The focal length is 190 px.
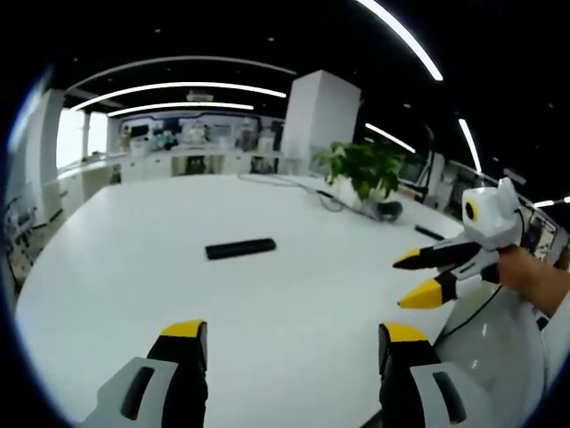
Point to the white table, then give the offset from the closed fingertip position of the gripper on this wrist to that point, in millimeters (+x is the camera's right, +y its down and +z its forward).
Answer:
(160, 285), offset (-218, 43, 121)

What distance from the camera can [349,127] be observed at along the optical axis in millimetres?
3250

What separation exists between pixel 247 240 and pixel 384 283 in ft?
1.017

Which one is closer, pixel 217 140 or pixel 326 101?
pixel 326 101

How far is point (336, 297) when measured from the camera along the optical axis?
30.2 centimetres

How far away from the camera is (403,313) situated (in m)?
0.274

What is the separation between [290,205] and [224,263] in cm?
41.0

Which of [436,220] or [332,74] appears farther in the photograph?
[332,74]

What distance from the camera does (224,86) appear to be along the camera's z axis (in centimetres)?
325.3

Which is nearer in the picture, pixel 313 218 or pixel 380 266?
pixel 380 266

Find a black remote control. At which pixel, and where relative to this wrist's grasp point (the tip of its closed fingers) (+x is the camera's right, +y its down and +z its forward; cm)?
[240,249], offset (-10.6, -0.9, 25.1)

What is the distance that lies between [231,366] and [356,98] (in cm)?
417.5

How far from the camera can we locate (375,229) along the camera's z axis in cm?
62.4

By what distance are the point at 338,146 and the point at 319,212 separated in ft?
1.145

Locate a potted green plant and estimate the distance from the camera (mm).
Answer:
[361, 169], 672 mm

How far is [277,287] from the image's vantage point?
30.5cm

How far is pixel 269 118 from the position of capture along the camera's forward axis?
13.352ft

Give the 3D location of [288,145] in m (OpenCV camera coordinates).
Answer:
(-0.123, -1.702, 3.607)

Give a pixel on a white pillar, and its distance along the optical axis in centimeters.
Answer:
(321,120), 297.9 centimeters

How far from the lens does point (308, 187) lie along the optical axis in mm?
1030

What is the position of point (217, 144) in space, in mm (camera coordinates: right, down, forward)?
(-1545, -1701, 3332)
